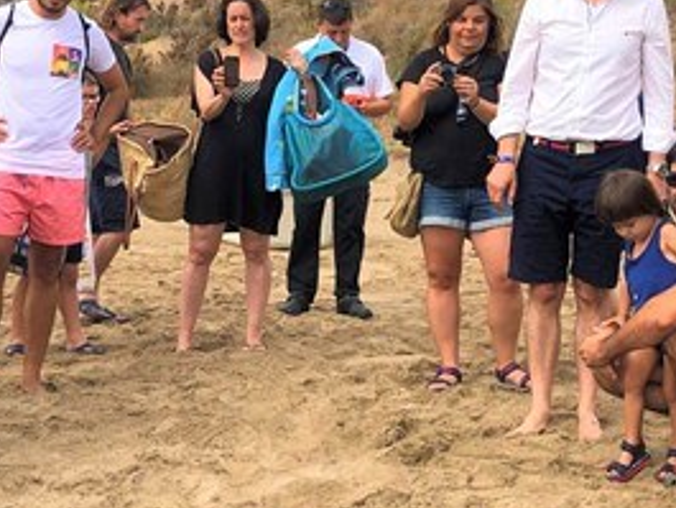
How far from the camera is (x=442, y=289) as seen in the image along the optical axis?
6049 mm

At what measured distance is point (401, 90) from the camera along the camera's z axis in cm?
598

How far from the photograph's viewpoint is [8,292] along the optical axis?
27.6ft

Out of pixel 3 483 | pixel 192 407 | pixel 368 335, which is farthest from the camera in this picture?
pixel 368 335

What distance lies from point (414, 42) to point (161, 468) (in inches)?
601

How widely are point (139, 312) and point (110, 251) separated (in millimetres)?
440

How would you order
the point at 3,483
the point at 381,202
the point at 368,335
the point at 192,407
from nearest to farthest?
the point at 3,483, the point at 192,407, the point at 368,335, the point at 381,202

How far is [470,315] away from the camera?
7.99 m

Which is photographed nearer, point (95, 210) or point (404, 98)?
point (404, 98)

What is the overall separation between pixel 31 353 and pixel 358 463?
173cm

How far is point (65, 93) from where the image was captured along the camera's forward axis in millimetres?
5670

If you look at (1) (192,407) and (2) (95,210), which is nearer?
(1) (192,407)

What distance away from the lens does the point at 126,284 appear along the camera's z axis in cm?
879

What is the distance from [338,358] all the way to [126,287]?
247 centimetres

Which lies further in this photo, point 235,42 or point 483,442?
point 235,42

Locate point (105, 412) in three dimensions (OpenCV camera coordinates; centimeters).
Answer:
(-102, 70, 569)

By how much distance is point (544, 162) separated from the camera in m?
5.23

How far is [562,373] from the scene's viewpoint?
21.4 ft

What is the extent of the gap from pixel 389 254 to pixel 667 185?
5373 mm

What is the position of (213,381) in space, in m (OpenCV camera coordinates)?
(-0.60, 0.61, 6.21)

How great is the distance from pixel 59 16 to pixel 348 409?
214cm

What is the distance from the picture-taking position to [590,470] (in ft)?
15.8

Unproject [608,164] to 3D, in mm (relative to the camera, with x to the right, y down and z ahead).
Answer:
(1047, -346, 5126)
